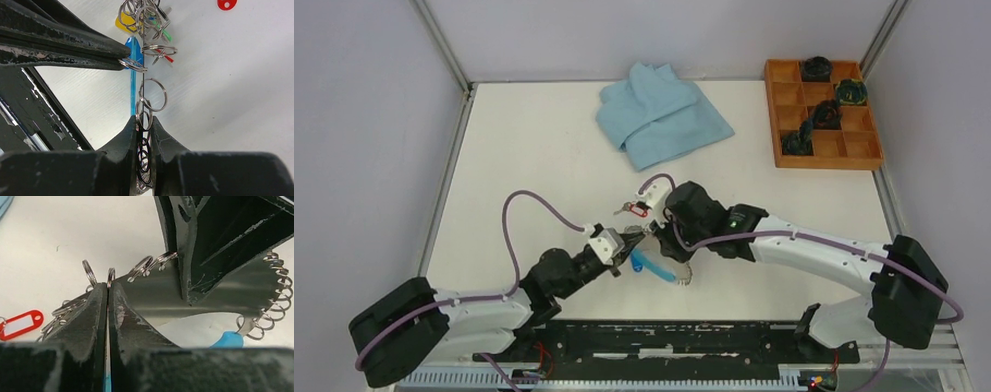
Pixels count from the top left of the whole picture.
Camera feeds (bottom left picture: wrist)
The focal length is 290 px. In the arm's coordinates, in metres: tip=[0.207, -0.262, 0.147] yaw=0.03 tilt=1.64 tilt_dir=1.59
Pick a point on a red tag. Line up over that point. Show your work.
Red tag: at (19, 324)
Going straight down, the gripper lands at: (132, 382)
Offset right in the picture ≈ -0.112 m
Offset up in the picture ≈ 0.061 m
Picture right, in the arm's axes = (cos(yaw), sin(yaw)) = (cos(0.03), sin(0.03)) = (1.000, 0.030)
Picture up, in the arm's axes = (-sin(yaw), cos(yaw)) = (-0.030, 1.000)
Move = offset right × picture right + offset up × picture up = -0.112 × (1.000, 0.030) + 0.061 × (-0.030, 1.000) = (-0.114, 0.058) m
New position = tip + move = (0.207, -0.262) + (-0.114, 0.058) = (0.093, -0.204) m
Distance to move = √((-0.114)² + 0.058²) = 0.128 m
Lined up to begin with (within 0.02 m)? 0.128 ≥ 0.02, so no
